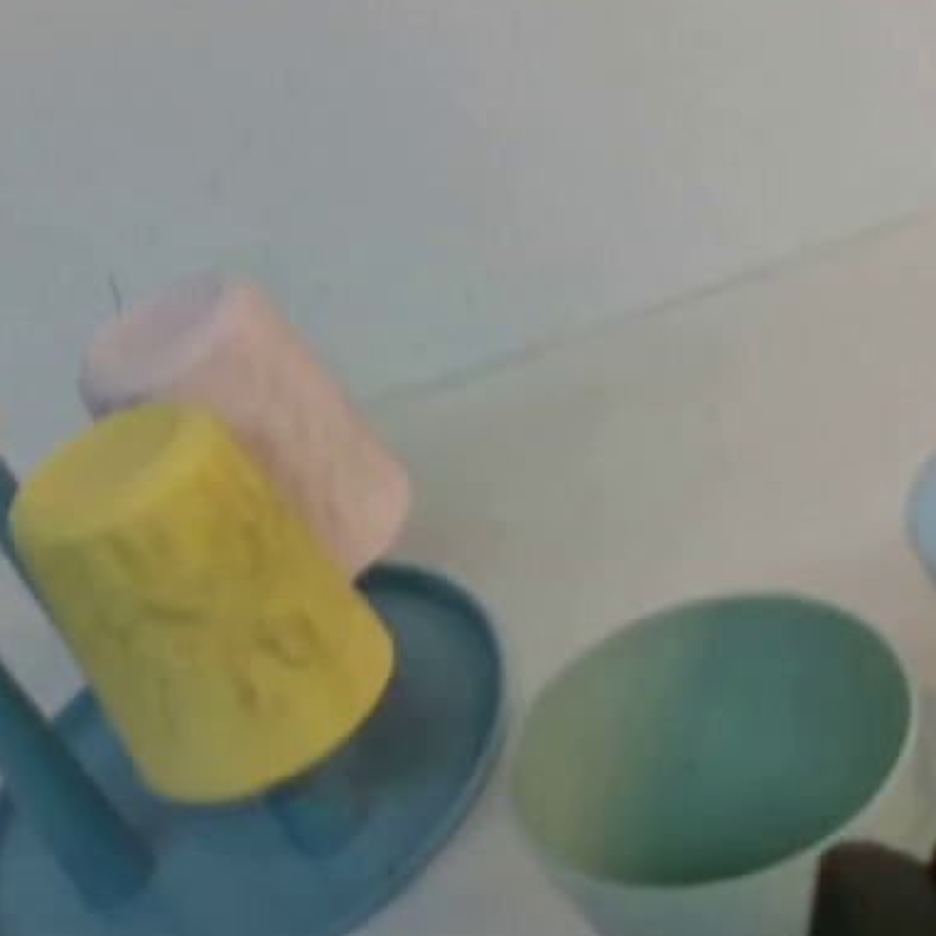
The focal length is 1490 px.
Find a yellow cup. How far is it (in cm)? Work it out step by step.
Location: (234, 657)
Endpoints: (88, 431), (305, 767)
Size in pixels = √((305 - 88)² + (767 - 431)²) = 400 px
Physical size ≈ 10.0 cm
Distance = focal length × physical size / size in pixels = 1490 × 10.0 / 400 = 37.2 cm
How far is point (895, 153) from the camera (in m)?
0.560
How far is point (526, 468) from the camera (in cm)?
54.8
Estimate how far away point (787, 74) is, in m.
0.552
